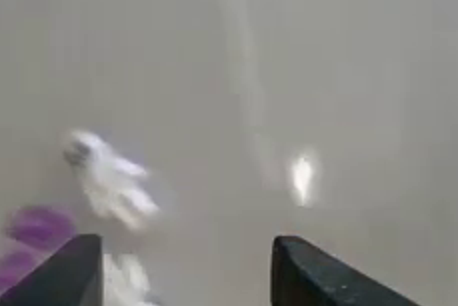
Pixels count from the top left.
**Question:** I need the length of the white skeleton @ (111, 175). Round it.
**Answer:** 3 cm

